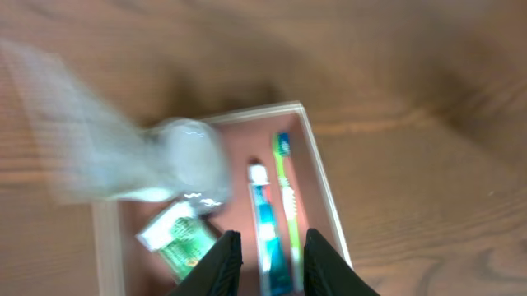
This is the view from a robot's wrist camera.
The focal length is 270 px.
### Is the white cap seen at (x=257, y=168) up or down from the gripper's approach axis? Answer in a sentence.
To aim directly at the white cap seen at (x=257, y=168), the end effector must shift, in its own frame, down.

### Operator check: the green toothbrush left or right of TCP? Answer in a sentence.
That's right.

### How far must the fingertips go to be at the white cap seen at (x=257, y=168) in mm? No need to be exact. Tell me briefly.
About 226 mm from the white cap seen at (x=257, y=168).

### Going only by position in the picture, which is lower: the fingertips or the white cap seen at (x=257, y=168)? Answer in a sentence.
In the picture, the fingertips appear lower than the white cap seen at (x=257, y=168).

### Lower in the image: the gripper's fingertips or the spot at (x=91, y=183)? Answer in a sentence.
The gripper's fingertips are lower in the image.

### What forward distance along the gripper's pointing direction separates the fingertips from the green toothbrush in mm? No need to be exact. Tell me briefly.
About 235 mm.

